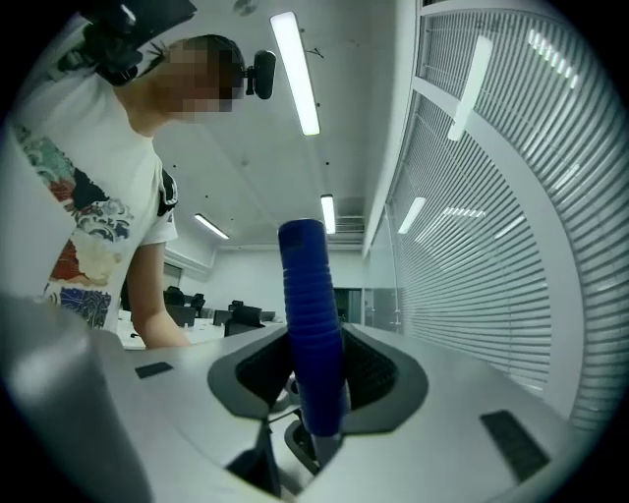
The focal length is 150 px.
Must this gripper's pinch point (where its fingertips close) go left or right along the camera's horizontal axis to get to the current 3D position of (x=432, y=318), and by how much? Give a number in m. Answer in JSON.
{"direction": "right", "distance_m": 0.682}

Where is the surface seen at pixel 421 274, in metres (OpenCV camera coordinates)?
(0.721, 0.168, 0.888)

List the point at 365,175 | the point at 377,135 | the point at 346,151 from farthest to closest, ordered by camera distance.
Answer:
the point at 365,175 > the point at 346,151 > the point at 377,135

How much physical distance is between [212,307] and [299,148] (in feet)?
18.378

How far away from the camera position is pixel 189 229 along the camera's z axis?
4.061m

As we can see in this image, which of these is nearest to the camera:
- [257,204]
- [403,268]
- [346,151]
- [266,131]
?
[403,268]

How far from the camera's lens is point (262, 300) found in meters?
4.436

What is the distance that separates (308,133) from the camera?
140.4 centimetres

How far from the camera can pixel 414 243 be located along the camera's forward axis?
1010 millimetres

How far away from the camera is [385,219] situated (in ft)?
5.968

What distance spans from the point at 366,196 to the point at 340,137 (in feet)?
5.354

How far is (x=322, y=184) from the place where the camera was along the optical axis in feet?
10.653

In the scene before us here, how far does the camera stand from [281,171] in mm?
2905

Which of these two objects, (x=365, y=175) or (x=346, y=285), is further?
(x=346, y=285)

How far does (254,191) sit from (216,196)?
3.759 feet

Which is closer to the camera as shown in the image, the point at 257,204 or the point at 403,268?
the point at 403,268

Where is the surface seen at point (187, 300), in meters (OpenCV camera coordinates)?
(-4.054, 1.566, 3.612)

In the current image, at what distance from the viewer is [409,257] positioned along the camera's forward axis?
1.095 meters

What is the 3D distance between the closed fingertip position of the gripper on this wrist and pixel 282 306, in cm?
463.8

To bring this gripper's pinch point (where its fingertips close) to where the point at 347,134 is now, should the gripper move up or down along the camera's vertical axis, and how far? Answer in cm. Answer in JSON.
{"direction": "up", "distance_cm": 207.9}

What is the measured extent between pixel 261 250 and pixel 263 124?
13.014ft

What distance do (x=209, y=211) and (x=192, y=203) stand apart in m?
0.603

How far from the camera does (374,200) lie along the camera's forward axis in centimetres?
235.0

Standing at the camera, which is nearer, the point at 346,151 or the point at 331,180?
the point at 346,151

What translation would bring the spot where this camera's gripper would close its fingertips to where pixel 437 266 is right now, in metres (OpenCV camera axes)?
(0.686, 0.040, 0.582)

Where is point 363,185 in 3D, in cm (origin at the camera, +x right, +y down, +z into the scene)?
(110.0, -154.3, 324.1)

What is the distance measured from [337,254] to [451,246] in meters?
4.143
